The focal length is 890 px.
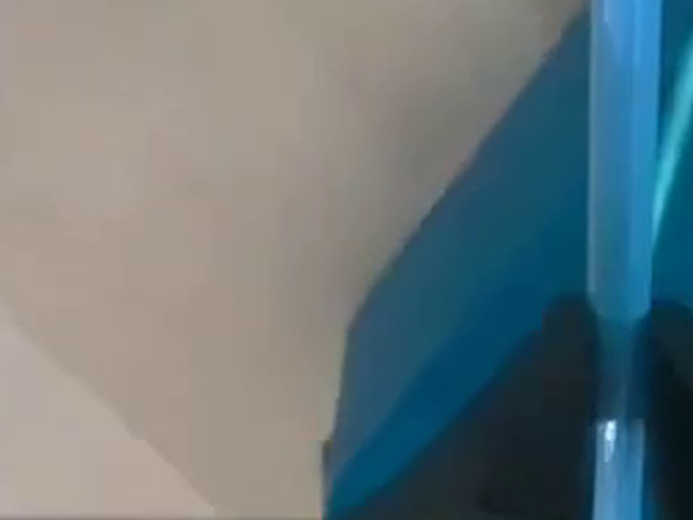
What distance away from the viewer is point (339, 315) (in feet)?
0.771

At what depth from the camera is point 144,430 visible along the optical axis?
0.243m

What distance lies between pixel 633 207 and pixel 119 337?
165 millimetres

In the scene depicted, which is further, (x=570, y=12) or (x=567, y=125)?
(x=570, y=12)

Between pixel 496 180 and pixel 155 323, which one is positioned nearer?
pixel 496 180

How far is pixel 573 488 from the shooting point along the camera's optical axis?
2.69 inches

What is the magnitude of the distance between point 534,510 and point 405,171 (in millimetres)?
166

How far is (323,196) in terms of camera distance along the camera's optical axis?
0.730 ft

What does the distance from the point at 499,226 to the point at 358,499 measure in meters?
0.060

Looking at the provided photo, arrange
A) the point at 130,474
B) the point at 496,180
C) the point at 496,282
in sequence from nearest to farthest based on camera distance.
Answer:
the point at 496,282
the point at 496,180
the point at 130,474

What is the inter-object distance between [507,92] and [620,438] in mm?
134

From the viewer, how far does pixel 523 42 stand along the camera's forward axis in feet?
0.691

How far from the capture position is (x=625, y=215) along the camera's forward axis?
0.092 m

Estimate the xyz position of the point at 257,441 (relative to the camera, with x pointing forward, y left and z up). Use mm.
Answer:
(247, 22, -47)

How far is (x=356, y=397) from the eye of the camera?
0.640 feet

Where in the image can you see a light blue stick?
[625,45]

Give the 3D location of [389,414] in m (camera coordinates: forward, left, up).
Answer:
(0.174, -0.009, -0.029)

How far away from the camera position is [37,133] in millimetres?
212
